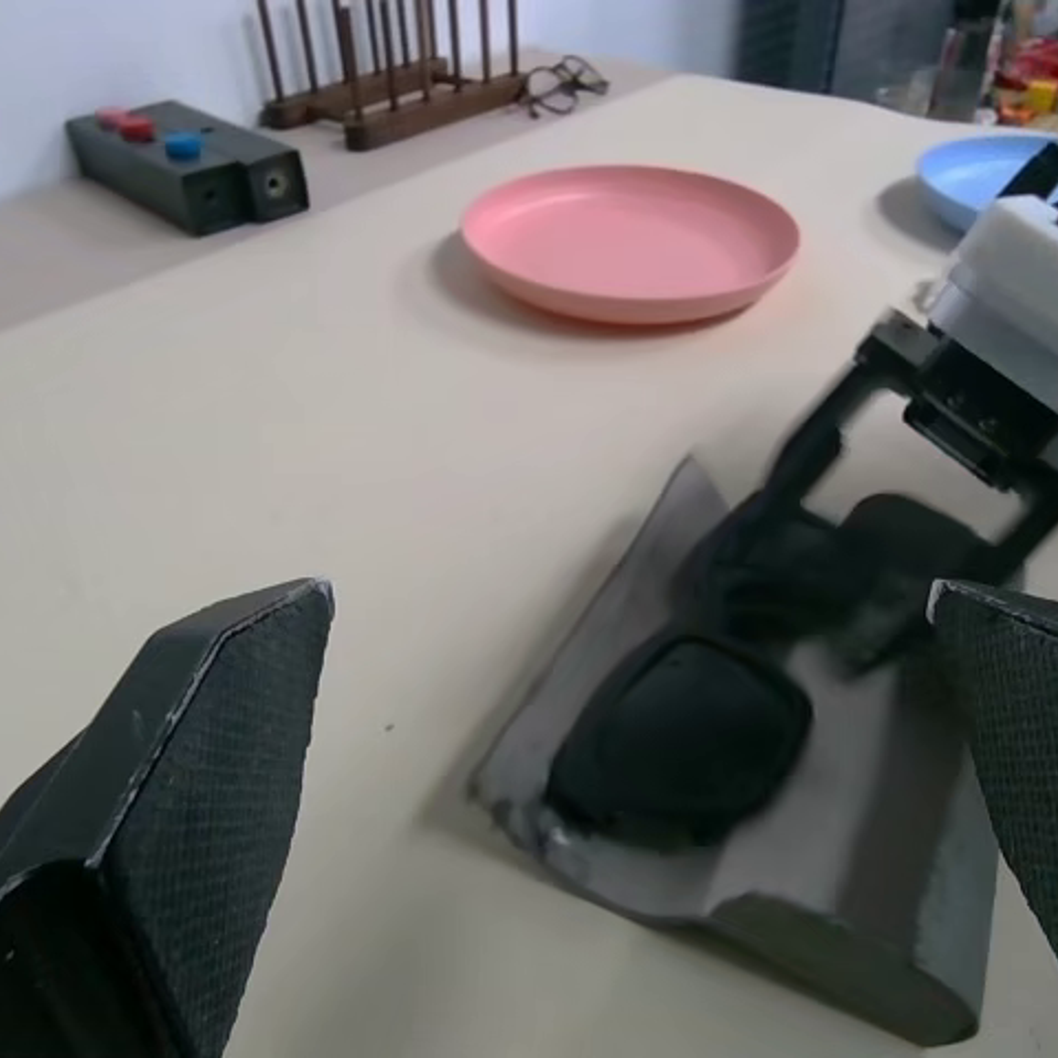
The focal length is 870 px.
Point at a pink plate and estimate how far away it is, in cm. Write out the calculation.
Location: (609, 243)
Edge pixels: (468, 244), (799, 244)
Span in pixels = 799 - 468 = 331 px
True span ≈ 18.1 cm
Depth = focal length · true span / span in pixels = 870 · 18.1 / 331 = 47.6 cm
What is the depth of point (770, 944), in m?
0.19
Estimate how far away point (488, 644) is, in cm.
26.8
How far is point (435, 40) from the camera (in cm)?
80.1
